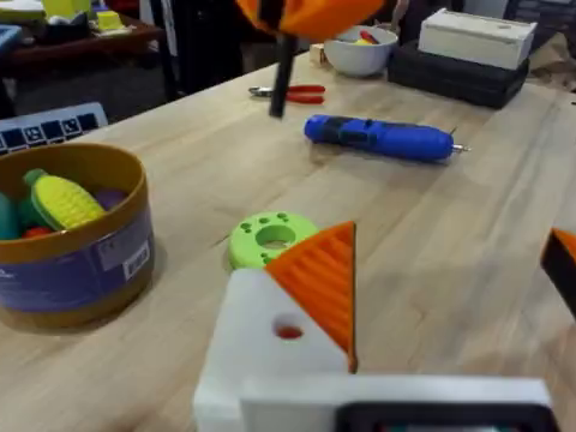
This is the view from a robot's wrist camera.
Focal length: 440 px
the blue screwdriver measured width - 4 centimeters
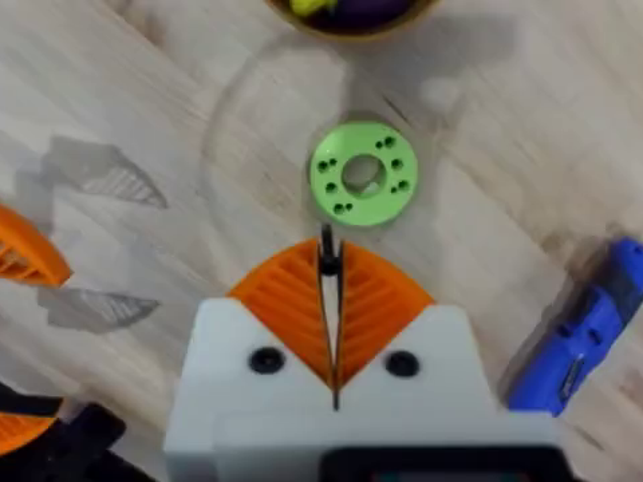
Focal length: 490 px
the green disc measured width - 9 centimeters
